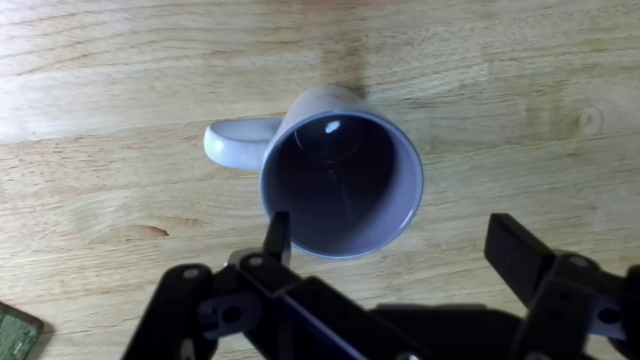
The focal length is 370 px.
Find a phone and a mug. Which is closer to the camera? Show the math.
Phone: pixel (21, 326), depth ≈ 36.5 cm
Mug: pixel (334, 158), depth ≈ 31.0 cm
Depths: 31.0 < 36.5
Closer: mug
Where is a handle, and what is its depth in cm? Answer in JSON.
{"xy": [236, 138], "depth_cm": 20.7}
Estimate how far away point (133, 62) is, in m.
0.28
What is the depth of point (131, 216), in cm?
33.1
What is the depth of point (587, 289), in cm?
9.6
